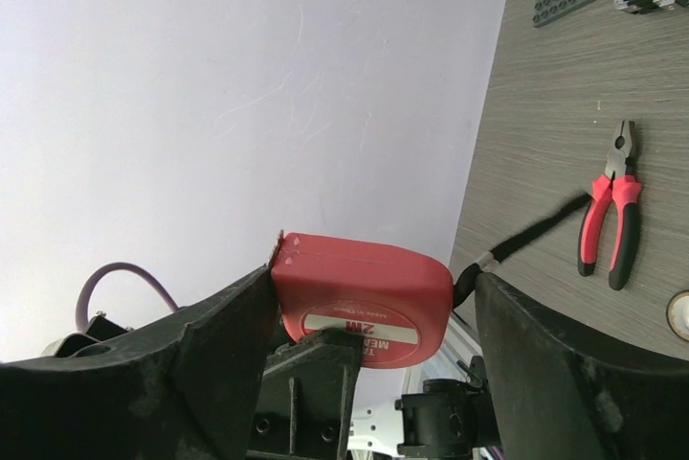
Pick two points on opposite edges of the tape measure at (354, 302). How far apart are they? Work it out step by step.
Actual size ≈ 5.7 cm
Edges: (276, 291), (448, 316)
Size in the image = sqrt((448 - 276)^2 + (316 - 291)^2) = 174 px
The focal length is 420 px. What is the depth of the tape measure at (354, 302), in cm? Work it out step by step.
Depth = focal length * actual size / size in the image = 420 * 5.7 / 174 = 13.8 cm
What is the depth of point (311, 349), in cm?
14.7
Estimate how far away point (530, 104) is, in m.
0.554
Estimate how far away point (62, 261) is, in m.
0.600
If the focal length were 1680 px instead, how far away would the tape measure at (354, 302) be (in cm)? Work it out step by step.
Depth = focal length * actual size / size in the image = 1680 * 5.7 / 174 = 55.0 cm
